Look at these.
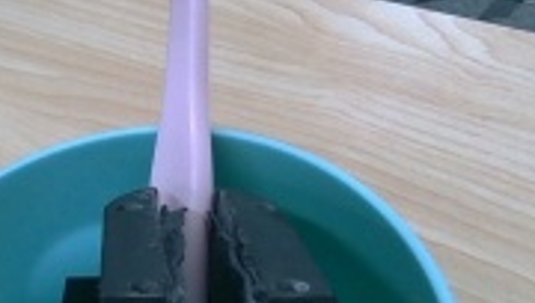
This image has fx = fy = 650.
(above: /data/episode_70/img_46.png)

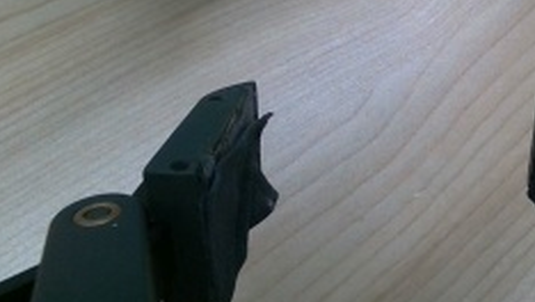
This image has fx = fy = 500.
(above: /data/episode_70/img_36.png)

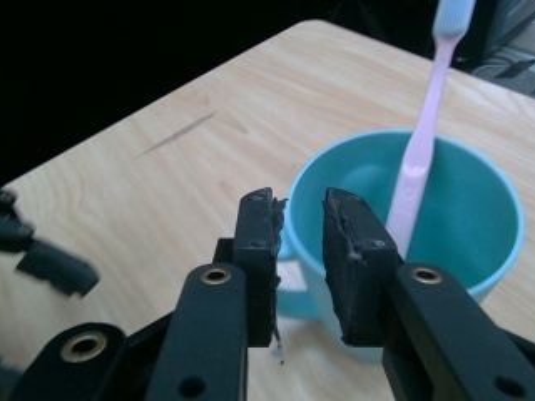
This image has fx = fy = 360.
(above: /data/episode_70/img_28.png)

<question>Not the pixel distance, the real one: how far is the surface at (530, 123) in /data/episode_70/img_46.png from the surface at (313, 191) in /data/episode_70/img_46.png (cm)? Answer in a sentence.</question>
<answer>The distance is about 18.2 centimetres.</answer>
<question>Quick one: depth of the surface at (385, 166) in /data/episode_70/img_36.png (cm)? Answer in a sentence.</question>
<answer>The depth is 15.5 centimetres.</answer>
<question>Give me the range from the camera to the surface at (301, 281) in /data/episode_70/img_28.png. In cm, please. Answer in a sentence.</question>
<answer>I'd estimate 23.7 centimetres.</answer>
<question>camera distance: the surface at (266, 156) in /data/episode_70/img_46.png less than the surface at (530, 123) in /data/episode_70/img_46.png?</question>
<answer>yes</answer>
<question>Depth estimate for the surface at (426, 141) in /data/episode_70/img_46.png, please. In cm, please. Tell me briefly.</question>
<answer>Approximately 25.0 centimetres.</answer>
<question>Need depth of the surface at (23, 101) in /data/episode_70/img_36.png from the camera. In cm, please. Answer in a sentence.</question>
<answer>Its depth is about 15.8 centimetres.</answer>
